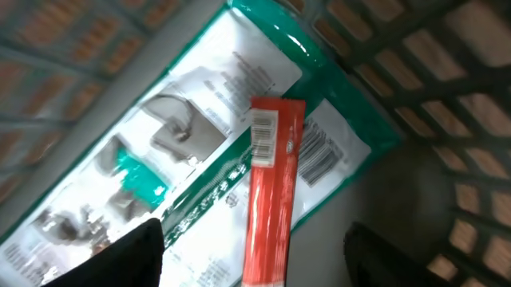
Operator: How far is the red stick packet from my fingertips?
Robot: 6.5 cm in a straight line.
